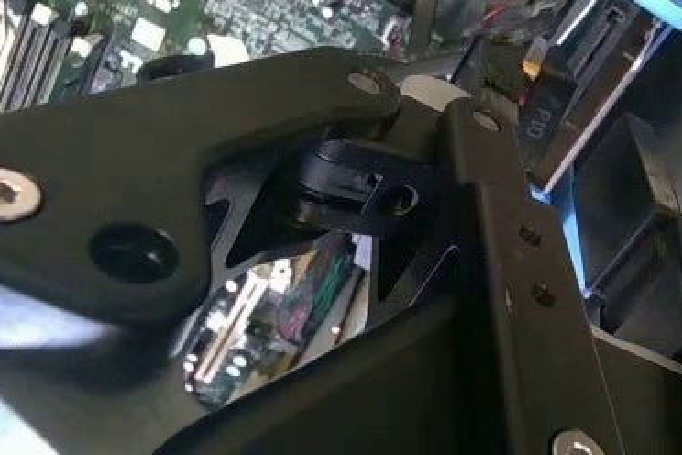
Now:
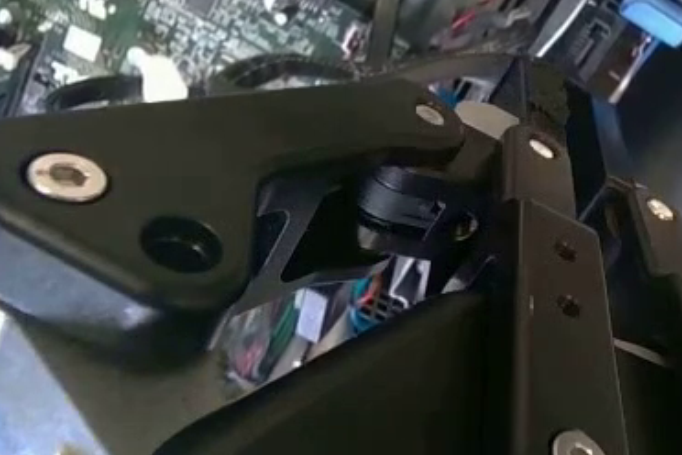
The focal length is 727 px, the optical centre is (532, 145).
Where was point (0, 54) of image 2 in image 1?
[77, 42]
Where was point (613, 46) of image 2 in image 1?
[627, 30]
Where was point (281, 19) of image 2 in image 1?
[327, 13]
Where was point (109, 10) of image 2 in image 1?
[173, 4]
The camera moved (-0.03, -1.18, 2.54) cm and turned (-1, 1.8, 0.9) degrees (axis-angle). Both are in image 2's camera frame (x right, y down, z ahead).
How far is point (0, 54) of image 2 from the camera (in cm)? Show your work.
In image 1: (77, 42)
Lens distortion: small
Without the rotation = (77, 42) rotated by (1, -1.8, -0.9) degrees = (42, 34)
Disparity in x = 42 - 0 = 42 px
Pixels from centre = 42 - 532 = -490 px
Depth = (focal length · move right - pixels from centre · move ahead) / disparity = (727 · (-0.03) - (-490) · 2.54) / 42 = (-21.81 - (-1244.6)) / 42 = 1222.79 / 42 = 29.1 cm
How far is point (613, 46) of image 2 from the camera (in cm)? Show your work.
In image 1: (627, 30)
Lens distortion: small
Without the rotation = (627, 30) rotated by (1, -1.8, -0.9) degrees = (602, 16)
Disparity in y = 16 - 46 = -30 px
Pixels from centre = 16 - 145 = -129 px
Depth = (focal length · move down - pixels from centre · move ahead) / disparity = (727 · (-1.18) - (-129) · 2.54) / (-30) = (-857.86 - (-327.66)) / (-30) = -530.2 / (-30) = 17.7 cm
